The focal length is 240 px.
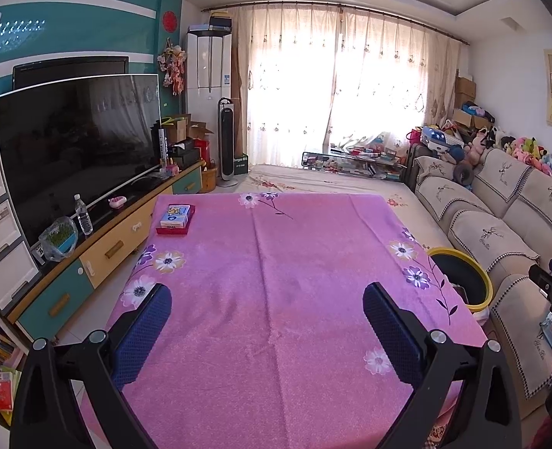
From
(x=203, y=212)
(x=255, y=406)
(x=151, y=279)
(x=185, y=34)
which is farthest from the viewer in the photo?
(x=185, y=34)

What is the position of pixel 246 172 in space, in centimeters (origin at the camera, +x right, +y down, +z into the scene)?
(-34.6, -61.6, 274.5)

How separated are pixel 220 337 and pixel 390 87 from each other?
122.55 inches

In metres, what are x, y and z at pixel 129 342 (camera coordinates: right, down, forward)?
(-0.052, 0.043, 0.065)

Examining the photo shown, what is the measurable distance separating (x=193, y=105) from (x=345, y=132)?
1869 mm

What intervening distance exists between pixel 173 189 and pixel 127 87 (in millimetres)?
931

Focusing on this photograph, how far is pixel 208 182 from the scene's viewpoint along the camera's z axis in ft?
7.76

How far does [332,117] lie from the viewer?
2.69 m

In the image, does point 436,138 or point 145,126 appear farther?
point 436,138

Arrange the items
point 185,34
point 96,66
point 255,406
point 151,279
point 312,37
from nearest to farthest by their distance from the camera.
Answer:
point 255,406
point 151,279
point 96,66
point 185,34
point 312,37

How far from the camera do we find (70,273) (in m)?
0.83

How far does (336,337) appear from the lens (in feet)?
0.94

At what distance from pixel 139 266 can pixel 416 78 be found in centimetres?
328.9

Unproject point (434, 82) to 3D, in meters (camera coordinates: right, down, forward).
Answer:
(2.049, -1.779, 2.088)

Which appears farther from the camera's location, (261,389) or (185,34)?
(185,34)

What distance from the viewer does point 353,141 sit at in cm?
280.1

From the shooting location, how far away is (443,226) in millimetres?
1561

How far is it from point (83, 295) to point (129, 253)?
0.44 meters

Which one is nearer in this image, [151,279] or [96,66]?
[151,279]

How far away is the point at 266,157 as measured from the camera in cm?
300.5

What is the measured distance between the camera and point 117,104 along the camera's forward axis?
4.090ft

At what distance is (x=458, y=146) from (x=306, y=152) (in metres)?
1.83

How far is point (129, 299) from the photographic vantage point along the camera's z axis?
0.31m
